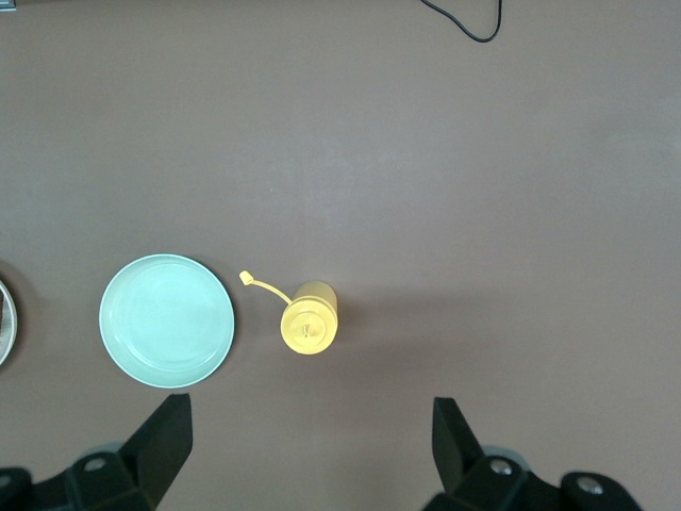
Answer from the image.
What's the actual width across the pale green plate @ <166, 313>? About 19.7cm across.
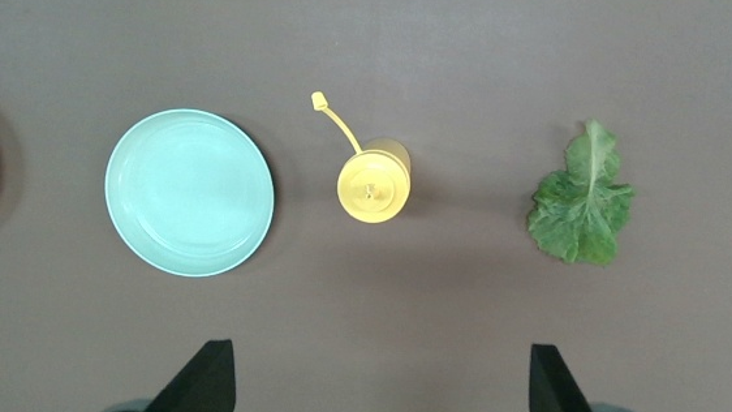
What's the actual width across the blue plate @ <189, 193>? About 19.6cm across.
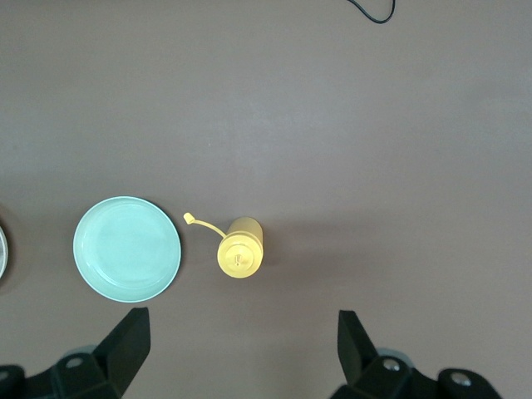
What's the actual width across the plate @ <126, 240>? About 20.0cm across.
